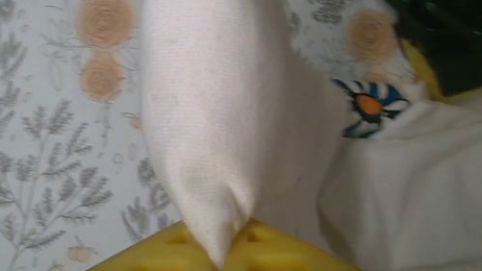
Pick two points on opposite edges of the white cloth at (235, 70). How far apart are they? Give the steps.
Actual span ≈ 4.2 cm
Opposite edges: (143, 129), (289, 37)
Span in the image = √((289 - 143)² + (129 - 37)²) = 173 px
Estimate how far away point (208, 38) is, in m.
0.076
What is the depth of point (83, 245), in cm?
25.5
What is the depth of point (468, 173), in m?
0.262
